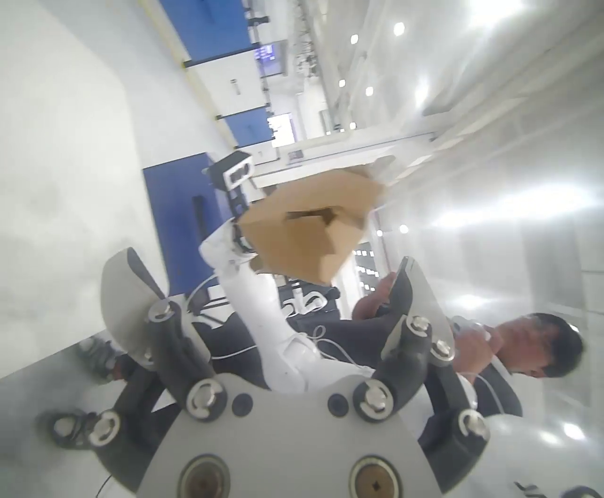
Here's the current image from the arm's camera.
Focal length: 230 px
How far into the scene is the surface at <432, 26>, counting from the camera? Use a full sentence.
The surface at <432, 26> sits 359.5 centimeters from the camera.
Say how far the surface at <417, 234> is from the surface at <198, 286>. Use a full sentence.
The 3D distance between the surface at <417, 234> and the surface at <198, 286> comes to 672.2 centimeters.
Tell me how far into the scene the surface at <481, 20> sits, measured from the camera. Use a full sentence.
The camera sees the surface at <481, 20> at a depth of 306.5 centimeters.
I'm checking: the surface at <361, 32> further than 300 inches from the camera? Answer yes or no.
no
